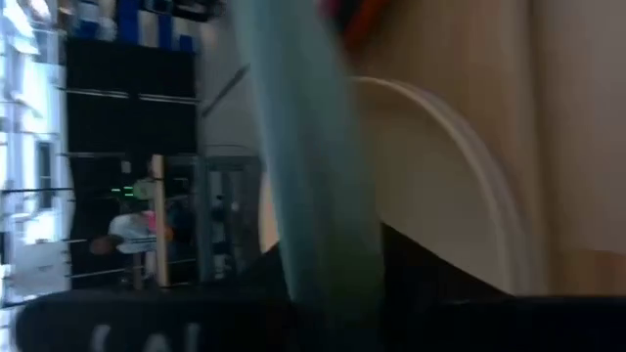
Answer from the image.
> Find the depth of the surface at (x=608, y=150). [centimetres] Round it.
13 cm
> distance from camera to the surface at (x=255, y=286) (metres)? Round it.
0.06 m
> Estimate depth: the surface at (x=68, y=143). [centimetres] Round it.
275 cm
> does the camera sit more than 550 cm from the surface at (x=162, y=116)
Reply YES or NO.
NO
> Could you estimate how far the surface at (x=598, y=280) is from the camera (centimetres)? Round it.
13 cm
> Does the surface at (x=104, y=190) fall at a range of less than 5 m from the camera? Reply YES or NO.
YES
